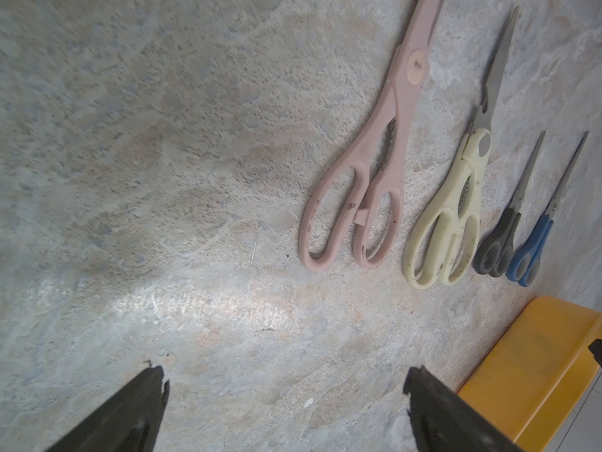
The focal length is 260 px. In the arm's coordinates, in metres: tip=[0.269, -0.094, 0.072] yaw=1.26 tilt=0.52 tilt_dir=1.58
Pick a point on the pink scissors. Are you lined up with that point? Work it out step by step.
Pink scissors: pixel (394, 108)
Going straight down, the gripper lands at: (236, 295)
Offset right in the image ≈ 0.096 m
Offset up in the image ≈ 0.093 m
Image right, in the arm's axes = (cos(yaw), sin(yaw)) = (cos(1.26), sin(1.26)) = (0.306, 0.952)
Image up, in the arm's axes = (-sin(yaw), cos(yaw)) = (-0.952, 0.306)
Move = offset right · image right + offset up · image up = 0.096 · (0.306, 0.952) + 0.093 · (-0.952, 0.306) = (-0.059, 0.120) m
New position = tip + move = (0.269, -0.094) + (-0.059, 0.120) = (0.210, 0.026) m
Length of the move = √((-0.059)² + 0.120²) = 0.134 m
Lined up (within 0.02 m)? 0.134 ≥ 0.02, so no
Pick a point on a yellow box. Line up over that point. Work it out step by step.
Yellow box: pixel (529, 382)
Going straight down, the gripper lands at: (236, 295)
Offset right in the image ≈ 0.307 m
Offset up in the image ≈ -0.164 m
Image right, in the arm's axes = (cos(yaw), sin(yaw)) = (cos(1.26), sin(1.26)) = (0.306, 0.952)
Image up, in the arm's axes = (-sin(yaw), cos(yaw)) = (-0.952, 0.306)
Move = offset right · image right + offset up · image up = 0.307 · (0.306, 0.952) + (-0.164) · (-0.952, 0.306) = (0.250, 0.242) m
New position = tip + move = (0.269, -0.094) + (0.250, 0.242) = (0.519, 0.148) m
Length of the move = √(0.250² + 0.242²) = 0.348 m
Lined up before moving (within 0.02 m)? 0.348 ≥ 0.02, so no
